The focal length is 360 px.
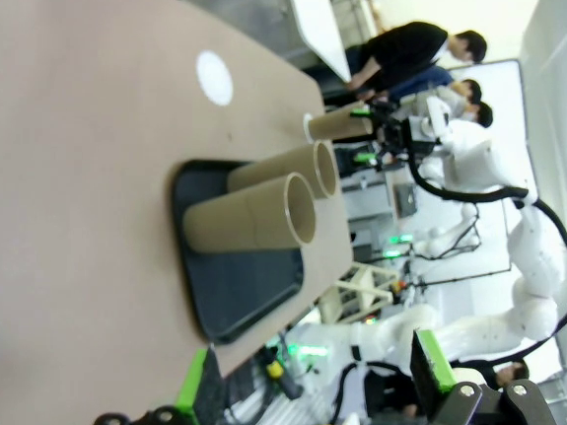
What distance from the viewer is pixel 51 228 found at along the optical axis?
0.291 m

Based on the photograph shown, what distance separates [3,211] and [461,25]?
4212 mm

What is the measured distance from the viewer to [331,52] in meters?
1.350

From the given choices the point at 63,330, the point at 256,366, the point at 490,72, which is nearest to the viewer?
the point at 63,330

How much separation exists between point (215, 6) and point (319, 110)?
5.057 ft

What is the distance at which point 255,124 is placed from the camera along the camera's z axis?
685 mm

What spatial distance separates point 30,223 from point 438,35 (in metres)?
2.013

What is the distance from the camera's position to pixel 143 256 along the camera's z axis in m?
0.394

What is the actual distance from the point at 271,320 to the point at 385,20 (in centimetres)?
384.7

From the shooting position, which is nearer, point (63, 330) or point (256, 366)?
point (63, 330)

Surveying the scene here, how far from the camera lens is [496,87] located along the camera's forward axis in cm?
310.8

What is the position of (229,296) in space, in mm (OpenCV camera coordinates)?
(-82, 126, 526)

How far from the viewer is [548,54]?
2733 mm

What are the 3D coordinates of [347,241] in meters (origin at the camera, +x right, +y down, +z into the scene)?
(0.198, 0.089, 1.096)

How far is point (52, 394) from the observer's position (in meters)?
0.251

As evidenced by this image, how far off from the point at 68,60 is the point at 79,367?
0.320m

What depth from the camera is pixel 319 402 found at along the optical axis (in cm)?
106.9

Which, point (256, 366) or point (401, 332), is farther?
point (401, 332)

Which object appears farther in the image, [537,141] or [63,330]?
[537,141]

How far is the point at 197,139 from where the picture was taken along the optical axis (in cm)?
51.6

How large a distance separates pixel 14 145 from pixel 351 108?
75.5cm

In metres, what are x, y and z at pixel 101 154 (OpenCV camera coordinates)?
(-0.200, -0.064, 0.356)

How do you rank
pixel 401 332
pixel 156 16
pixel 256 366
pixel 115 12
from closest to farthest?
pixel 115 12 → pixel 156 16 → pixel 256 366 → pixel 401 332
